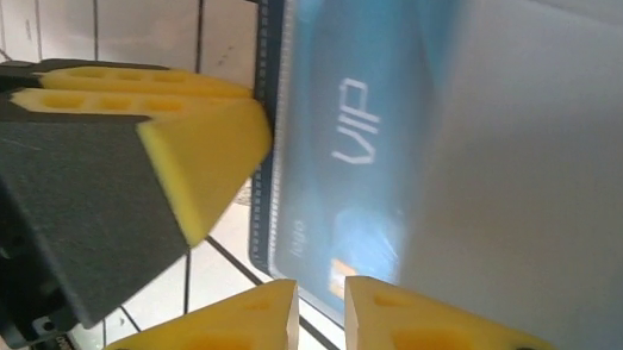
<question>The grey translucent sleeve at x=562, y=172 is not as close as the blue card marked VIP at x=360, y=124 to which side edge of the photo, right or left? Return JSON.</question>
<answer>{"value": "left"}</answer>
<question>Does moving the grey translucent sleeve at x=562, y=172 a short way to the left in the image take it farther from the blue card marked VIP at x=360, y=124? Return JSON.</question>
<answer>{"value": "no"}</answer>
